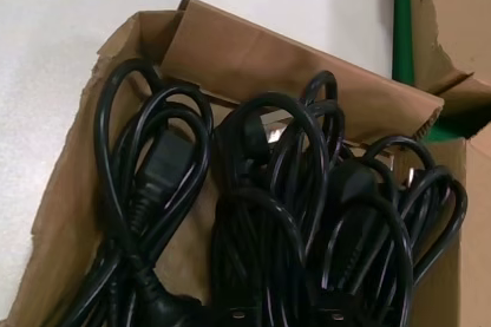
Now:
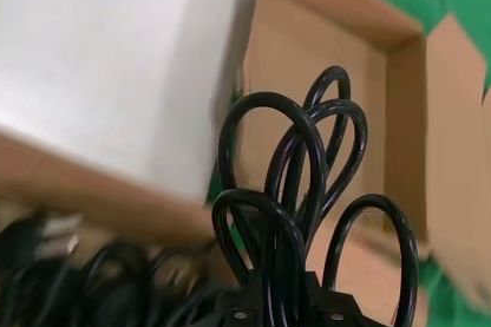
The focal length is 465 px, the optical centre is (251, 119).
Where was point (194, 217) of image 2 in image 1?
[406, 101]
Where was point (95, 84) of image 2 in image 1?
out of view
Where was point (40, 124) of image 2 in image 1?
hidden
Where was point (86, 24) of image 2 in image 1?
out of view
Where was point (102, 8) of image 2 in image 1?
out of view
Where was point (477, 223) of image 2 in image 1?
out of view
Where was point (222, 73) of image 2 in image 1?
out of view
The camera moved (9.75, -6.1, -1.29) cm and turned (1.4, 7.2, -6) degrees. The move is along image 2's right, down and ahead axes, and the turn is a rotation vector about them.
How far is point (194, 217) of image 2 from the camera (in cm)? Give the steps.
Match in image 1: (406, 101)
Lens distortion: small
Without the rotation = (406, 101) rotated by (-1.4, -7.2, 6) degrees = (344, 126)
Parallax in x = 344 - 194 = 150 px
Pixels from centre = 344 - 251 = 93 px
Depth = (focal length * move right - pixels from centre * move ahead) / parallax = (465 * 9.75 - 93 * (-1.29)) / 150 = (4533.75 - (-119.97)) / 150 = 4653.72 / 150 = 31.0 cm
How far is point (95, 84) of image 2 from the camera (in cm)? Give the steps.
Match in image 1: out of view, so can't triangulate
Estimated depth ~ 35.5 cm
